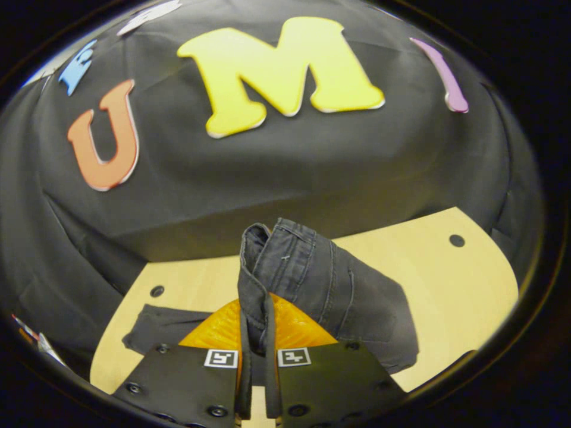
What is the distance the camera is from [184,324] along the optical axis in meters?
0.31

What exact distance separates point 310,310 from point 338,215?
358 mm

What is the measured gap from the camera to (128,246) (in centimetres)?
47.6

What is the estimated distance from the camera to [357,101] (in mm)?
313

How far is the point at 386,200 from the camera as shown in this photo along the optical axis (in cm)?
44.8

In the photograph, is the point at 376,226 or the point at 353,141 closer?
the point at 353,141

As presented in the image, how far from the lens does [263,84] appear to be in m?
0.29

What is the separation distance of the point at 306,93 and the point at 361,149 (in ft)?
0.57

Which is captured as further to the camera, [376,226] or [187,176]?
[376,226]

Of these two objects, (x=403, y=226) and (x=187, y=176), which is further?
(x=403, y=226)

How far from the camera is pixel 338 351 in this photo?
0.189 feet

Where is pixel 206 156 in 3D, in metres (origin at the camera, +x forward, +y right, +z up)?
(0.373, -0.166, 0.143)

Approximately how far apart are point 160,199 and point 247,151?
0.896 ft

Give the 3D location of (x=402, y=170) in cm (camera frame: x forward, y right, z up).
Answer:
(39.8, 29.1, 12.0)

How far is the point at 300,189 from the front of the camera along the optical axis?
0.42 metres

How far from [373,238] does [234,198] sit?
0.39m

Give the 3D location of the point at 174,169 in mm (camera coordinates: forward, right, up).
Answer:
(387, -257, 122)

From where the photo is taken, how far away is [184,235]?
49.3 centimetres

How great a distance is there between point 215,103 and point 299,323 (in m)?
0.42

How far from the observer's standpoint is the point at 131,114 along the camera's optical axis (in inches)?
11.57

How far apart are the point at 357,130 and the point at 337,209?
21.6 centimetres
